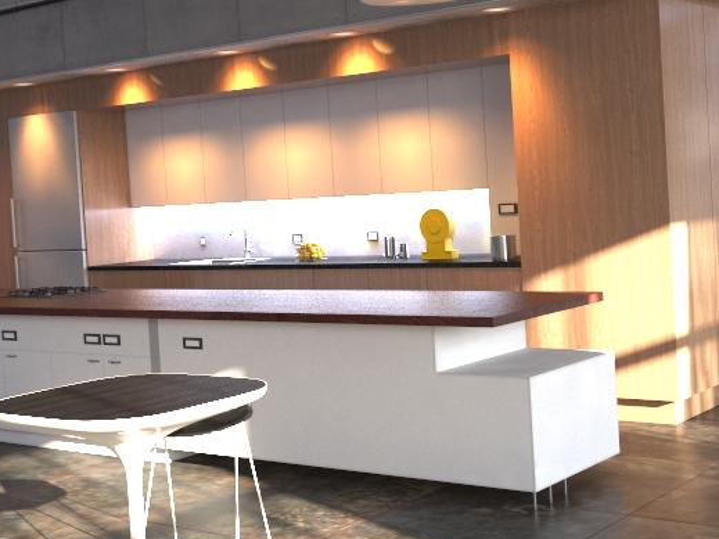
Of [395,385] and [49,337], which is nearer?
[395,385]

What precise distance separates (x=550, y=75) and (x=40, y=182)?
5.28 m

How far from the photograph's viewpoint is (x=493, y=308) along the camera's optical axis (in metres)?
6.18

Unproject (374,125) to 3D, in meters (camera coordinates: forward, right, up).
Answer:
(9.57, 0.12, 1.13)

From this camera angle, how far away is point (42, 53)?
1037cm

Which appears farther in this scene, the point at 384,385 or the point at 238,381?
the point at 384,385

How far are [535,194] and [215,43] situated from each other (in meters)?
2.73

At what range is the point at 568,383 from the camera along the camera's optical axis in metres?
6.15

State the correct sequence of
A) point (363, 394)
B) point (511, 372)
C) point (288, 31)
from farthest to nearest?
point (288, 31) → point (363, 394) → point (511, 372)

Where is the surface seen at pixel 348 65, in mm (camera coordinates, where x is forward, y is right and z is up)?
(9000, -83, 1503)

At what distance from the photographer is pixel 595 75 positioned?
778 centimetres

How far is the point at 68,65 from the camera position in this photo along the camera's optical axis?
401 inches

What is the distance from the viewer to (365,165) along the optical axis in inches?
381

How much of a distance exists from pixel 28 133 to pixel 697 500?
24.4 feet

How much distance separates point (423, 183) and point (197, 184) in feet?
7.97

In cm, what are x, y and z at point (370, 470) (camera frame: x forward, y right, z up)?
(649, 6, -105)

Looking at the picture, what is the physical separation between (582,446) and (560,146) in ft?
7.95

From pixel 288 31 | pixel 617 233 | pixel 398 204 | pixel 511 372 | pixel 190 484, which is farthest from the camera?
pixel 398 204

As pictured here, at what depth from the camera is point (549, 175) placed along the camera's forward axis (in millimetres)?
8044

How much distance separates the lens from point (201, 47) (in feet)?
30.2

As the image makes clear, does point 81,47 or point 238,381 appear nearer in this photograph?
point 238,381

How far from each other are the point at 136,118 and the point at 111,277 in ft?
5.00

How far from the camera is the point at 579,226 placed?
313 inches
